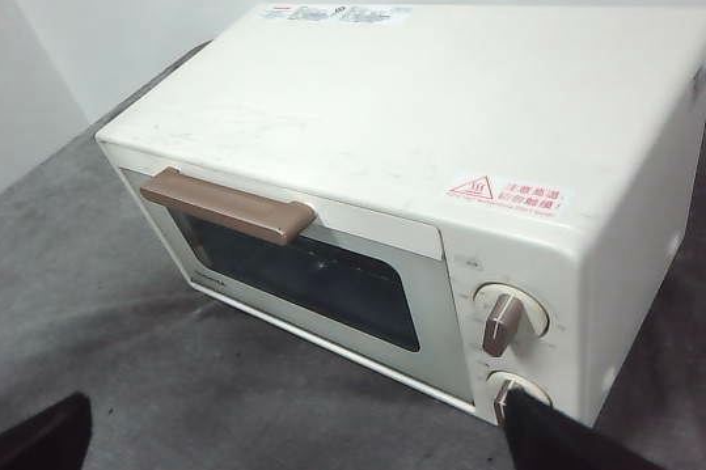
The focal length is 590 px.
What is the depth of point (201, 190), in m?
0.38
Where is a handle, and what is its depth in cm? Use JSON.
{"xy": [270, 220], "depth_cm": 33.6}
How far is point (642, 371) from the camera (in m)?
0.41
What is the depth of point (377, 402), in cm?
45.1
